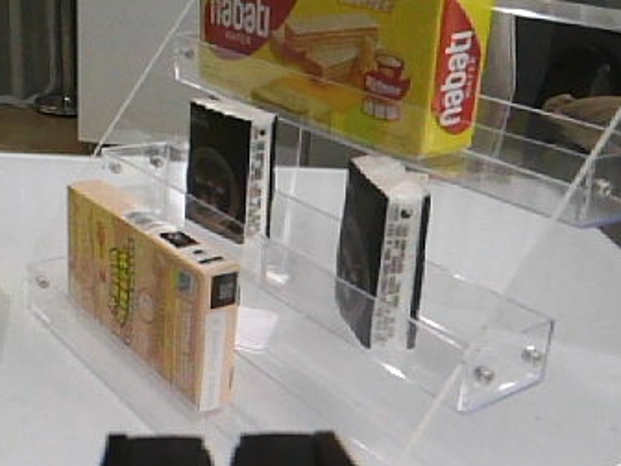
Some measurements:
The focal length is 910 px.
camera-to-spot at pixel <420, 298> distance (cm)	40.8
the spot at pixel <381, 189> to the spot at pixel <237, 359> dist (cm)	19.4
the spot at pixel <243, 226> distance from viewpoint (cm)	50.9
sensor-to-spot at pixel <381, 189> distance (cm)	39.2
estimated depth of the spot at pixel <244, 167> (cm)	49.6
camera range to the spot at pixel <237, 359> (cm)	54.4
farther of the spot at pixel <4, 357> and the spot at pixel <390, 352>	spot at pixel <4, 357>
